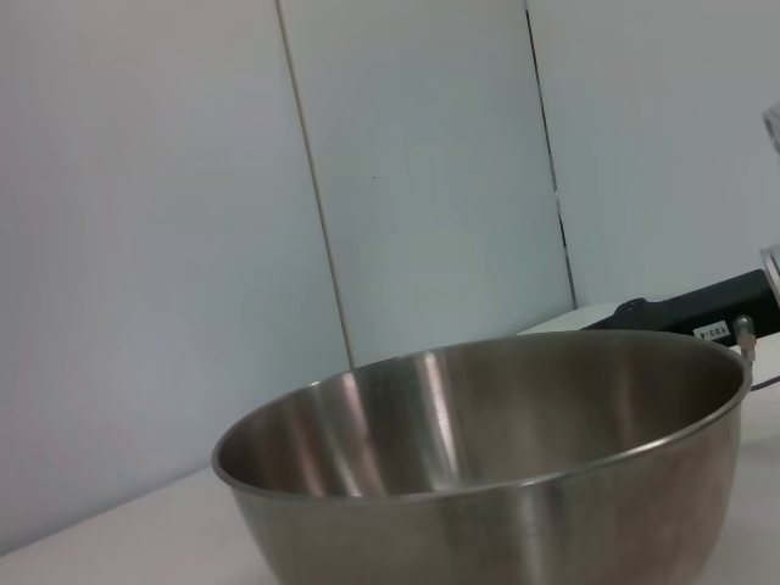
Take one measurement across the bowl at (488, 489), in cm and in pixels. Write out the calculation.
Physical size ~ 16.3 cm
Opposite edges: (226, 484), (736, 451)
Apparent size = sqrt((736 - 226)**2 + (484 - 451)**2) = 511 px
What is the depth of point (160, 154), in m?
0.562
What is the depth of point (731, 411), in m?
0.227
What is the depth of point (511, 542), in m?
0.204
